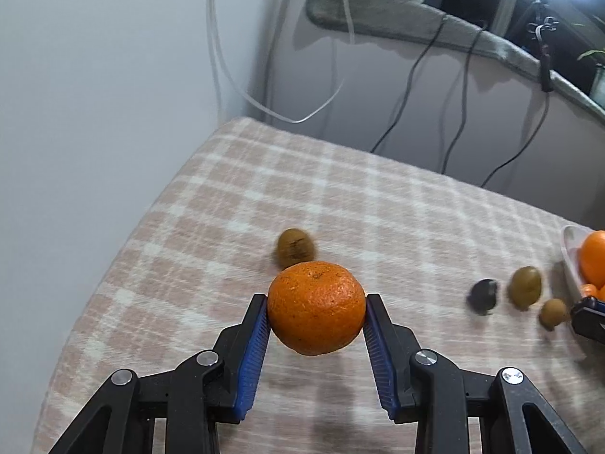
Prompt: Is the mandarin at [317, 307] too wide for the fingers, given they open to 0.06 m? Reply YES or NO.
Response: NO

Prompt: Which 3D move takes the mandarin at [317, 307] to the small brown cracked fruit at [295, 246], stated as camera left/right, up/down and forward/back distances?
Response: 0.013 m left / 0.016 m up / 0.082 m forward

